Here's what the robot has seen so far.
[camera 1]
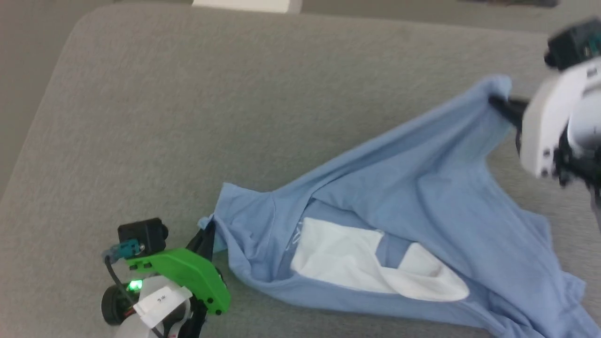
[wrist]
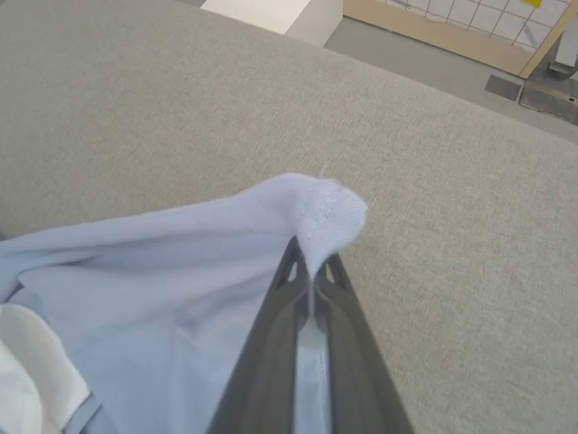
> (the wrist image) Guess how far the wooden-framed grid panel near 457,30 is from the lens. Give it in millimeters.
639
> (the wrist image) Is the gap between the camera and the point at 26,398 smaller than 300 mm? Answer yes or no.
Yes.
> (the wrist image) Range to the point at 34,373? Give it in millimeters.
197
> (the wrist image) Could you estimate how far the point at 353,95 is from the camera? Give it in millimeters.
270
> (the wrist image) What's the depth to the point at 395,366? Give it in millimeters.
189
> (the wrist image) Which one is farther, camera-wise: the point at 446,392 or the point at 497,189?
point at 497,189
